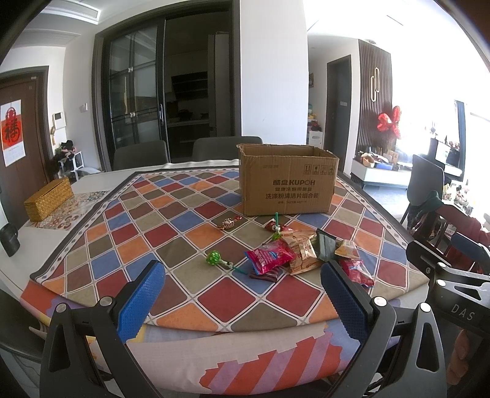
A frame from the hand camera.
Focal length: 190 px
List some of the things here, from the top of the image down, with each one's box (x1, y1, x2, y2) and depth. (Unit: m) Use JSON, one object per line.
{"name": "red balloon", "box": [377, 106, 401, 139], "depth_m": 1.951}
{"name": "gray chair", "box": [192, 136, 262, 162], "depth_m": 0.936}
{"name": "gray chair", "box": [112, 141, 169, 171], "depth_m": 0.987}
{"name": "cardboard box", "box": [238, 144, 339, 216], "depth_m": 0.414}
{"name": "cardboard box", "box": [387, 150, 399, 165], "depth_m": 2.086}
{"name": "green wrapped lollipop", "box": [272, 212, 281, 241], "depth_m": 0.367}
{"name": "red wrapped candy", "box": [264, 219, 294, 232], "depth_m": 0.407}
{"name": "brown snack packet", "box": [281, 231, 322, 275], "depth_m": 0.305}
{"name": "pink snack packet", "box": [245, 238, 296, 275], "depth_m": 0.296}
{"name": "green wrapped lollipop", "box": [206, 250, 247, 275], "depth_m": 0.318}

